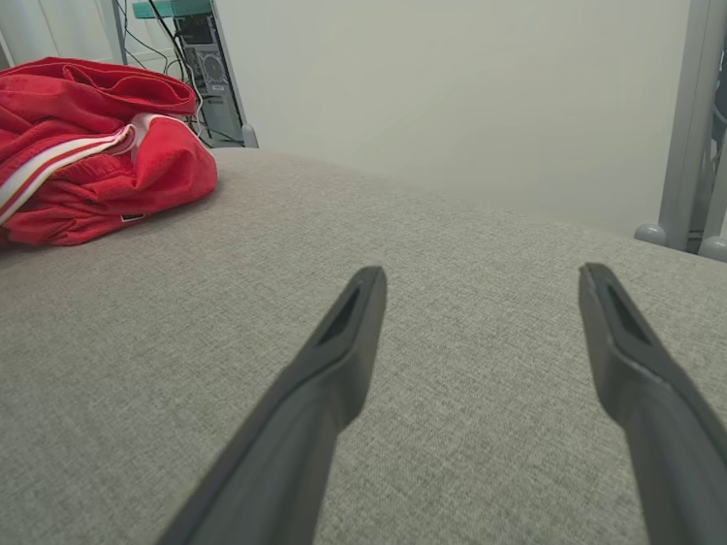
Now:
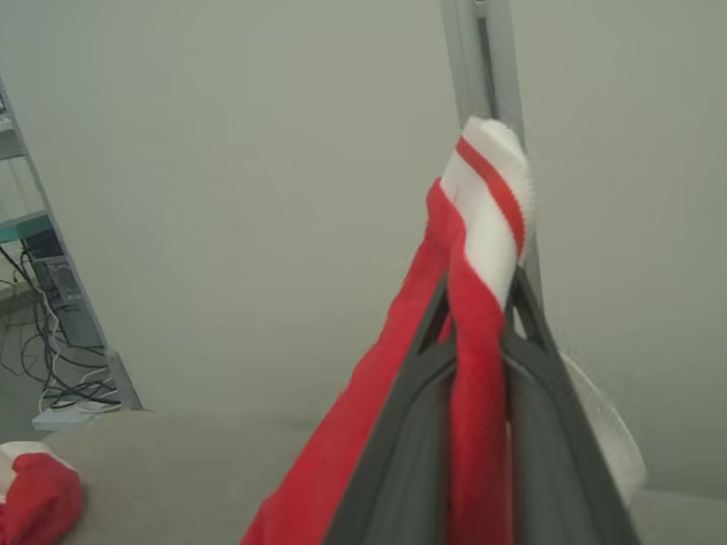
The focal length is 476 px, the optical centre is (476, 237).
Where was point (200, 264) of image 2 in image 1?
[343, 35]
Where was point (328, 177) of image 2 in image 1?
out of view
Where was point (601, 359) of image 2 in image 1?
out of view
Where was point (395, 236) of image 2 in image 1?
[571, 7]
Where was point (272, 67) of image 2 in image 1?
out of view
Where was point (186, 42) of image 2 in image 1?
out of view
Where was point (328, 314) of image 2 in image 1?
[468, 106]
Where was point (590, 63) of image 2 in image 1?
out of view
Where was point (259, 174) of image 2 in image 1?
out of view
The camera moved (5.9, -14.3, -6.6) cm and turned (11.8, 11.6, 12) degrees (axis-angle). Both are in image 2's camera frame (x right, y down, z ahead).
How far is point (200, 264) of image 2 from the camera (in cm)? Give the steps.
Same point in image 1: (343, 35)
Lens distortion: small
Without the rotation = (343, 35) rotated by (-11.8, -11.6, -12) degrees = (212, 172)
Parallax in y = 172 - 264 = -92 px
Pixels from centre = 172 - 237 = -65 px
Depth = (focal length * move down - pixels from centre * move ahead) / parallax = (476 * (-14.3) - (-65) * (-6.6)) / (-92) = (-6806.8 - 429) / (-92) = -7235.8 / (-92) = 78.7 cm
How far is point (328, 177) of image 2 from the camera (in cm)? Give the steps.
Same point in image 1: out of view, so can't triangulate
Depth by eye ~ 63.6 cm
